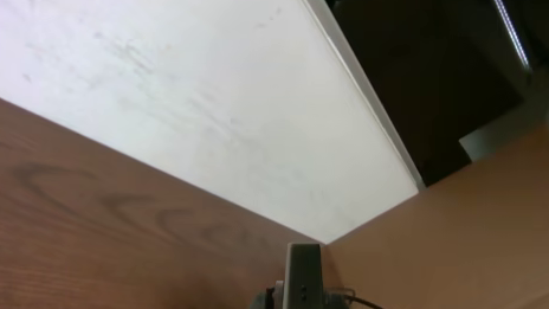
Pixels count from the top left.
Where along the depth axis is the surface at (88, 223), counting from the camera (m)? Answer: 0.491 m
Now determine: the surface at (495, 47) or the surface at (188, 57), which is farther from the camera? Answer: The surface at (495, 47)
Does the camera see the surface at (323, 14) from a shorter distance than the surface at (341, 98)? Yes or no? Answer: Yes
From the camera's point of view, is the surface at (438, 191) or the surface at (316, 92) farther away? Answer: The surface at (438, 191)
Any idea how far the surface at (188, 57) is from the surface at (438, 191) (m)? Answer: 0.885 m
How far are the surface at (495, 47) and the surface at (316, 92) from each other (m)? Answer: 0.487 m
